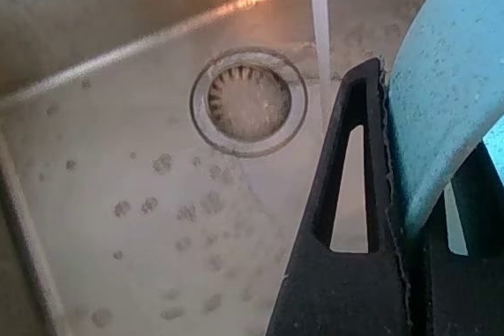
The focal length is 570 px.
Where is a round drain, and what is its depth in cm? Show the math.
Location: (250, 90)
Edges: (191, 102), (306, 102)
Size in pixels = 306 - 191 = 115 px
Physical size ≈ 11.7 cm
Distance = focal length * physical size / size in pixels = 570 * 11.7 / 115 = 58.0 cm
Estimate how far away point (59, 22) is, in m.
0.512
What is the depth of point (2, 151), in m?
0.539
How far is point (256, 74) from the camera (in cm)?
59.1
